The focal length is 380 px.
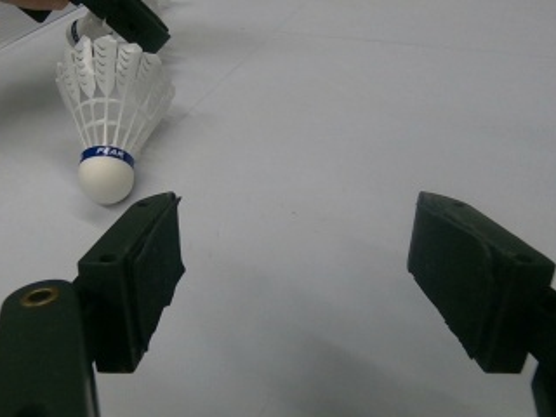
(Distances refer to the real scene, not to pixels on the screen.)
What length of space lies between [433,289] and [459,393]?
0.162ft

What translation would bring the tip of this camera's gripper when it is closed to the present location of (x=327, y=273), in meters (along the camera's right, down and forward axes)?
(0.014, 0.019, 0.036)

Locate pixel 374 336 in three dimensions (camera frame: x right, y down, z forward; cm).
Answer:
(3.3, 4.4, 13.1)

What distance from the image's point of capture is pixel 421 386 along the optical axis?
119 millimetres

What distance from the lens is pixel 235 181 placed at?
0.19 m

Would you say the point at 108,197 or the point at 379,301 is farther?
the point at 108,197

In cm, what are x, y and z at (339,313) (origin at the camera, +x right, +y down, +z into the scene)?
(2.2, 3.8, 13.7)

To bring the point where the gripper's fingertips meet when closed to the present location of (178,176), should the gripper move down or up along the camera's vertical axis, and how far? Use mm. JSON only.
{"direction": "up", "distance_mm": 23}

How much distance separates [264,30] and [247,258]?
0.745ft

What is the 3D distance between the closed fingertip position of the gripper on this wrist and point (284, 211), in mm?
61

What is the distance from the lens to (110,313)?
0.07m

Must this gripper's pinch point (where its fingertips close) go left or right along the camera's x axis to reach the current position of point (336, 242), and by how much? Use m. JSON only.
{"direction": "right", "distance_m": 0.019}

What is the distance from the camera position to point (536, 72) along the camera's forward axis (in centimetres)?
23.4

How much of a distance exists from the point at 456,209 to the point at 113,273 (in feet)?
0.24

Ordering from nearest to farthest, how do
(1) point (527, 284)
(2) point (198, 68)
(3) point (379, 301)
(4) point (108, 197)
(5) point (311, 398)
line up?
(1) point (527, 284) < (5) point (311, 398) < (3) point (379, 301) < (4) point (108, 197) < (2) point (198, 68)

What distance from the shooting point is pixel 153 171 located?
0.20 m

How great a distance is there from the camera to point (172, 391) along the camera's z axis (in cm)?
12.3

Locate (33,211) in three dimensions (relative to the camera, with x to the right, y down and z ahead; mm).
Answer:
(-125, 1, 188)

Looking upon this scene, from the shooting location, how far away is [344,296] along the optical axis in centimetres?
14.2

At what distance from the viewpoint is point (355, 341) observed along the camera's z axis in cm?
13.0

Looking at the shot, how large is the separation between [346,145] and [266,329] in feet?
0.36

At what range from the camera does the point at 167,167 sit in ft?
0.66

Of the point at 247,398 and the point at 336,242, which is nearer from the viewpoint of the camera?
the point at 247,398

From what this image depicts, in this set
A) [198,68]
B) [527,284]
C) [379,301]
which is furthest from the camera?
[198,68]

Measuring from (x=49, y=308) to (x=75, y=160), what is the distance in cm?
17.8

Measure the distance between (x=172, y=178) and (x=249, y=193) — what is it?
0.144 feet

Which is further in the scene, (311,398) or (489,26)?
(489,26)
